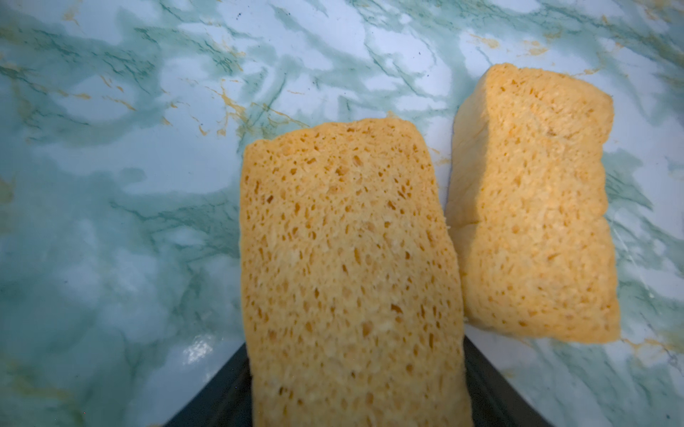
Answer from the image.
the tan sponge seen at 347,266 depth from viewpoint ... 0.07 m
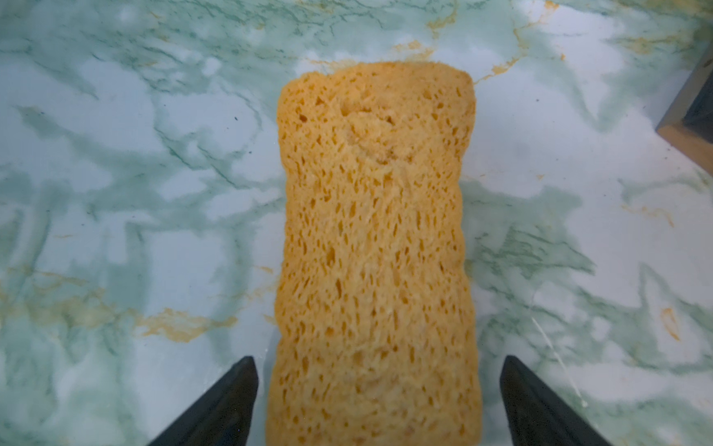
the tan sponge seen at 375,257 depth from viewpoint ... 0.08 m
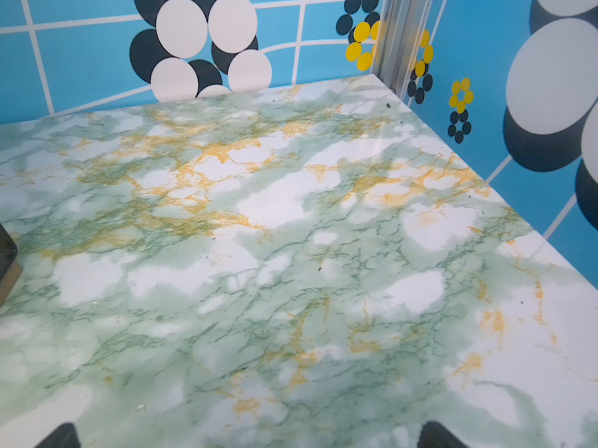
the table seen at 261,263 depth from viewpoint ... 0.23 m
